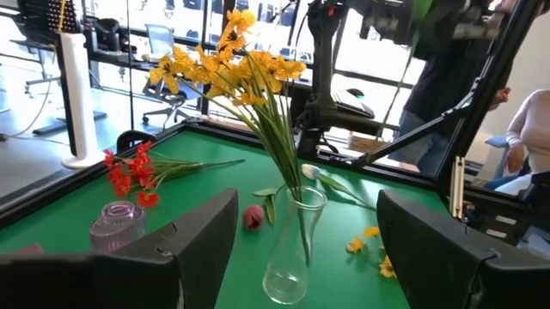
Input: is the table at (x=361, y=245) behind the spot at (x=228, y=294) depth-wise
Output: yes
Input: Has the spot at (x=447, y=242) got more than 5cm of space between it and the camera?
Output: yes
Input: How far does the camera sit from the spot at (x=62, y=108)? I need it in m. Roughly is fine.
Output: 2.98
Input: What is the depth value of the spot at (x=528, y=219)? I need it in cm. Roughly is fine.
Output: 71
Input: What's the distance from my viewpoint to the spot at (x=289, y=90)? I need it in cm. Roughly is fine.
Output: 106
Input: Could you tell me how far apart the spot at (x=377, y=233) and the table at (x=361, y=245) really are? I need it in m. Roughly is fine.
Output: 0.04
